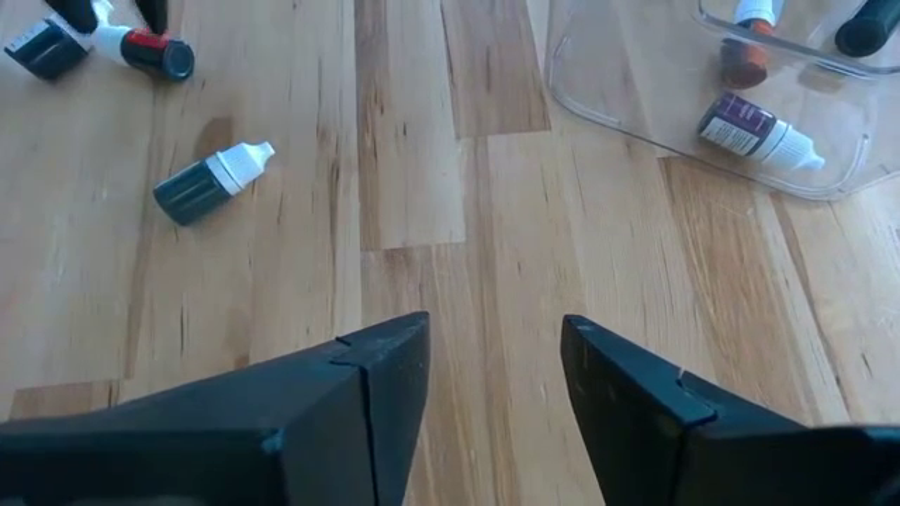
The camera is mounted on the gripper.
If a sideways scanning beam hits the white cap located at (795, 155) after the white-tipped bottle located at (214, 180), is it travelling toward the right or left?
Right.
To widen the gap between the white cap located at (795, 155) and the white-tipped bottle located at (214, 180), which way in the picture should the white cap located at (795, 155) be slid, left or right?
Right.
